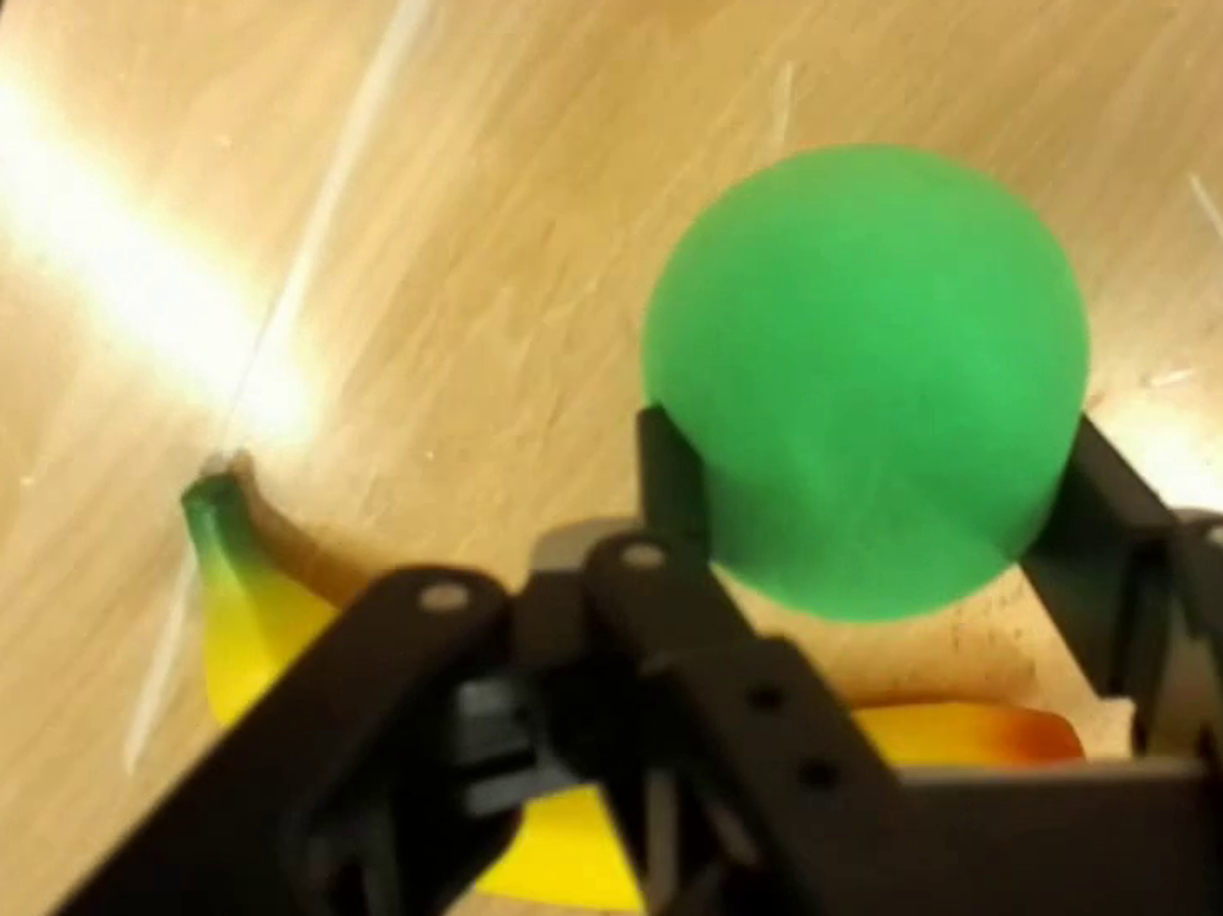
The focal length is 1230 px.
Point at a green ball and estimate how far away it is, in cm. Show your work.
Location: (866, 350)
Edges: (700, 454), (1077, 293)
Apparent size = √((1077 - 700)² + (454 - 293)²) = 410 px
True size ≈ 4.9 cm
Depth = focal length · true size / apparent size = 1230 · 4.9 / 410 = 14.7 cm
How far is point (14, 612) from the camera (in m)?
0.250
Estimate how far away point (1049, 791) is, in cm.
9.2
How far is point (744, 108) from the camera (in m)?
0.204
